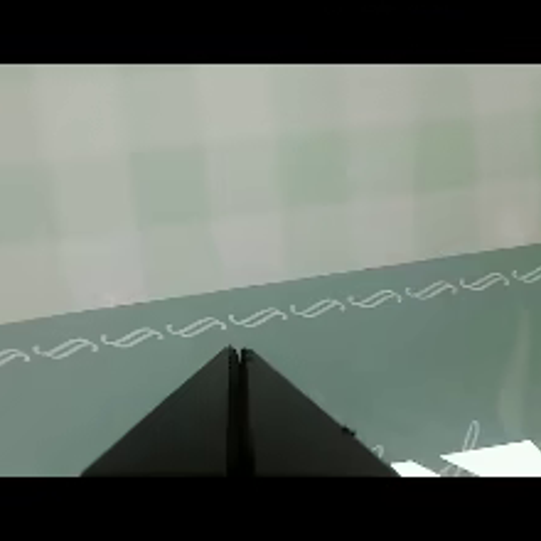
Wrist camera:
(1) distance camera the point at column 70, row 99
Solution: 28.9cm
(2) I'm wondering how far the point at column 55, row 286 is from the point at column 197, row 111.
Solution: 11.6cm
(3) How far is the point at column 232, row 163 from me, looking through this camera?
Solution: 31.1cm
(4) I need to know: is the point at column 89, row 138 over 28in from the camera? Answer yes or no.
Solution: No
